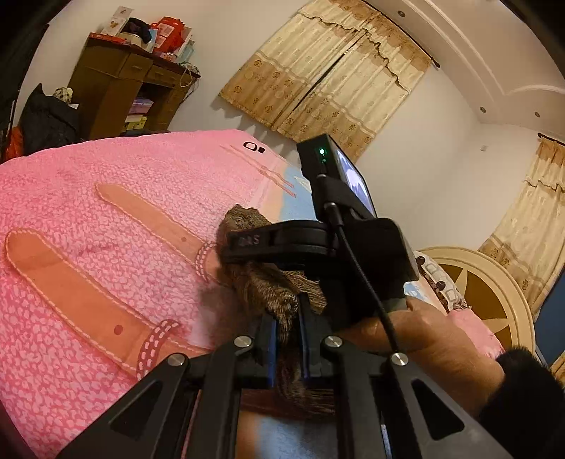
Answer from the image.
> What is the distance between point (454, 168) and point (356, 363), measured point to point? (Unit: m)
I'd say 2.724 meters.
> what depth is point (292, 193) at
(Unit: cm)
Around 63.3 centimeters.
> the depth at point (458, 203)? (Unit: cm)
About 161.9 centimeters from the camera.
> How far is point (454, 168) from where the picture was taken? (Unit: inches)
Roughly 70.7 inches.
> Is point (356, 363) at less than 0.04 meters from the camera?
No.
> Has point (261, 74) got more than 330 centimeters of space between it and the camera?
No.
